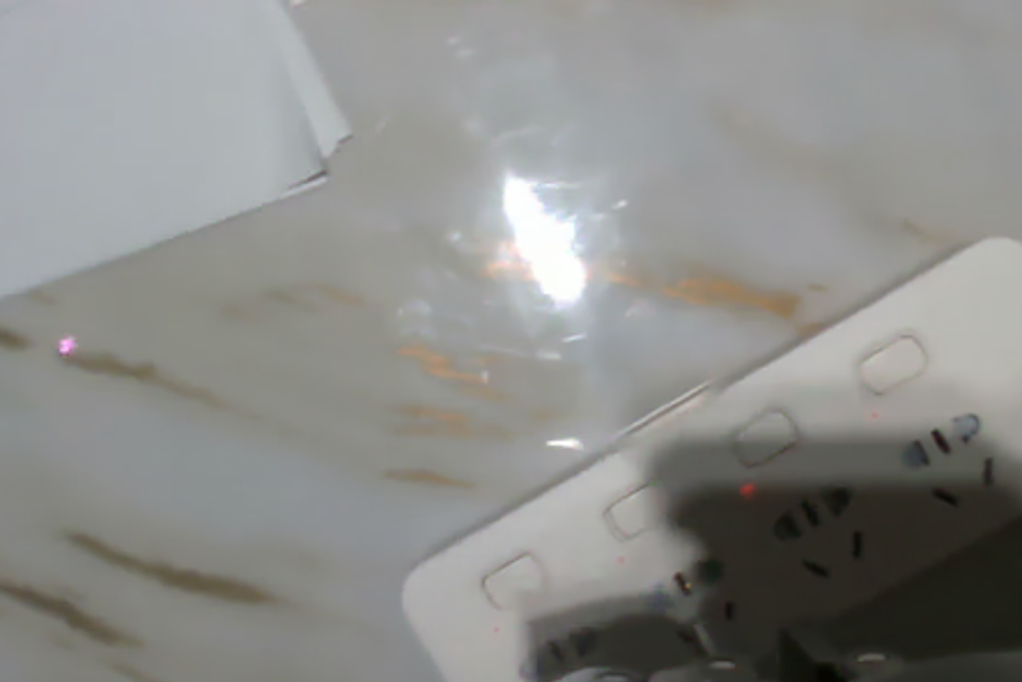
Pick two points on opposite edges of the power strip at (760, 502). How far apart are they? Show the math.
True size ≈ 7.4 cm
Opposite edges: (700, 392), (822, 616)
Apparent size = √((822 − 700)² + (616 − 392)²) = 255 px
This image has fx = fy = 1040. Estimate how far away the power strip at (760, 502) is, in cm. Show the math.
Distance = focal length × true size ÷ apparent size = 1040 × 7.4 ÷ 255 = 30.2 cm
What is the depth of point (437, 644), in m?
0.30
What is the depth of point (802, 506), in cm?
29.7
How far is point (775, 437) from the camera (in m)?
0.30
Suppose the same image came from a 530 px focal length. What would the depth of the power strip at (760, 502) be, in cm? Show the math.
Distance = focal length × true size ÷ apparent size = 530 × 7.4 ÷ 255 = 15.4 cm
